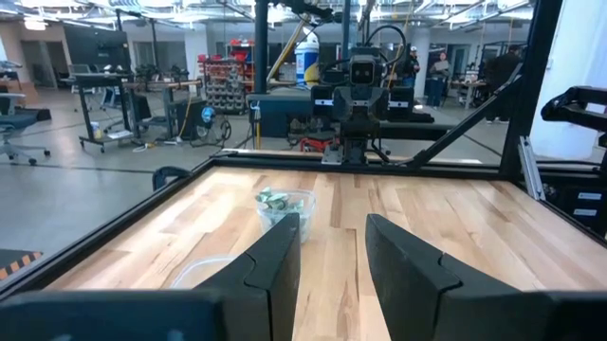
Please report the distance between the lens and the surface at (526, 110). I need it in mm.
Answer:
586
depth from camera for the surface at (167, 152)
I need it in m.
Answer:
2.832
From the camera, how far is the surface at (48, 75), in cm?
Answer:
376.7
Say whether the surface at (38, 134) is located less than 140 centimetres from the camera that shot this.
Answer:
no
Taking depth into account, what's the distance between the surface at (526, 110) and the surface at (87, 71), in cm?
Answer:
350.7
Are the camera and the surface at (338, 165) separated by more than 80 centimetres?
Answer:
no
